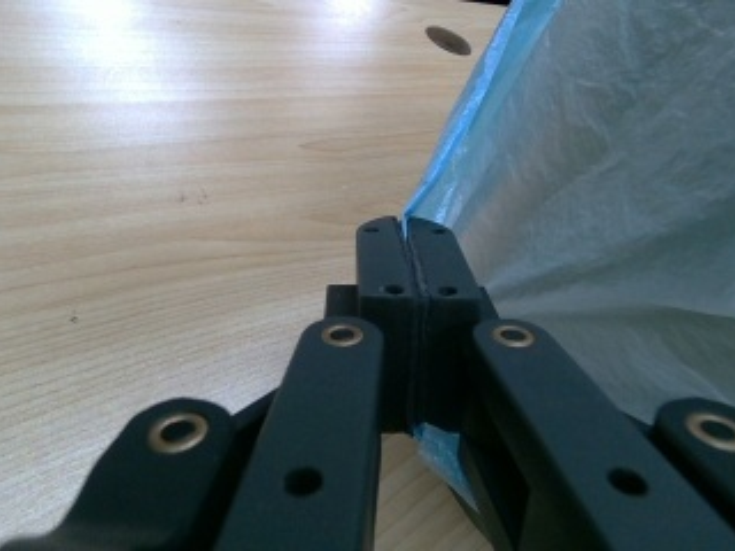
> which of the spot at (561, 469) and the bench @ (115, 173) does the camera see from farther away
It would be the bench @ (115, 173).
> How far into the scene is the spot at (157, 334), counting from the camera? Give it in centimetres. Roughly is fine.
Somewhere near 19 cm.
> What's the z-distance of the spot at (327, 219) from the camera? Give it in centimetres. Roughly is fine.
Around 26 cm.
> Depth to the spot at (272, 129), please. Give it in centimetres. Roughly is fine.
The depth is 30 cm.
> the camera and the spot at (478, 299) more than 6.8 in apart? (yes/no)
no
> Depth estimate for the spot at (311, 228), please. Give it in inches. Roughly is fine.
It's 10 in away.
